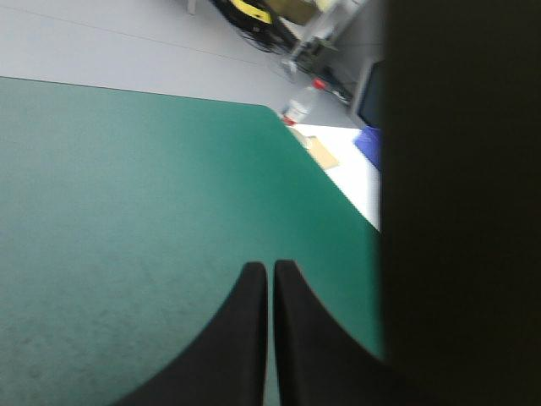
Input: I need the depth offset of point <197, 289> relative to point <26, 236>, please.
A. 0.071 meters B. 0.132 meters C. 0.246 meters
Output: A
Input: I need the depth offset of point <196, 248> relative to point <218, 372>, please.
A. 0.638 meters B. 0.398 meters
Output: B
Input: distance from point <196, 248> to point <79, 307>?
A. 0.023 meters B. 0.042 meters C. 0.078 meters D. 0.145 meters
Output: D
